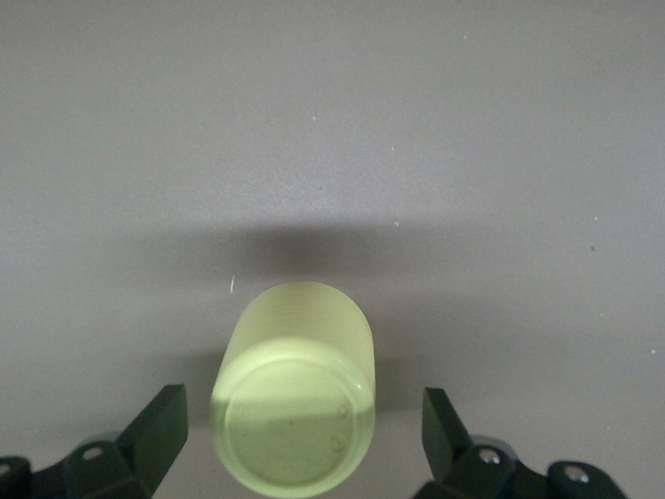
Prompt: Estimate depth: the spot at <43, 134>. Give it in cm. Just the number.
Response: 20.4

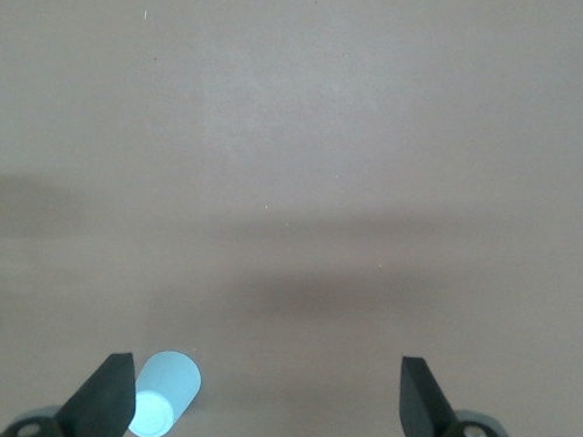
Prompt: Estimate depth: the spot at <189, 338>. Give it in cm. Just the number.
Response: 57.6

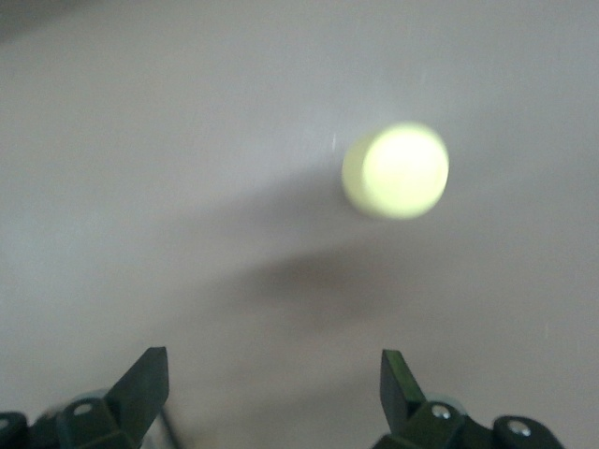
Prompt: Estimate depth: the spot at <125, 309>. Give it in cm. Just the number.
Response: 35.4

